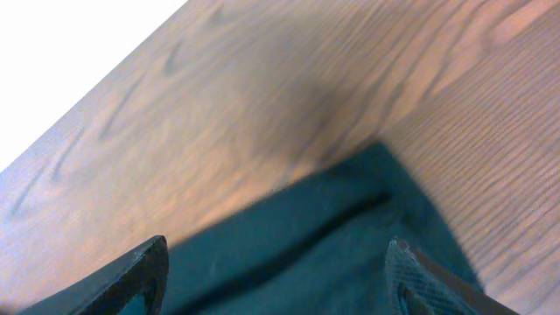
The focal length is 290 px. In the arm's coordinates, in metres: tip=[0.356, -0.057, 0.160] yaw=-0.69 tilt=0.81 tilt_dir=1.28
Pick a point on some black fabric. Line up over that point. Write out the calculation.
Black fabric: at (289, 259)
Where the gripper would land: (352, 251)
Offset right in the picture ≈ -0.058 m
Offset up in the picture ≈ -0.007 m
Picture right, in the arm's axes = (cos(yaw), sin(yaw)) = (cos(-0.69), sin(-0.69)) = (0.771, -0.637)
Picture up, in the arm's axes = (-sin(yaw), cos(yaw)) = (0.637, 0.771)
Move = offset right × picture right + offset up × picture up = -0.058 × (0.771, -0.637) + (-0.007) × (0.637, 0.771) = (-0.049, 0.032) m
Target = tip + move = (0.356, -0.057) + (-0.049, 0.032) = (0.307, -0.025) m
Length of the move = √((-0.049)² + 0.032²) = 0.059 m
Lined up to begin with (within 0.02 m)? 0.059 ≥ 0.02, so no
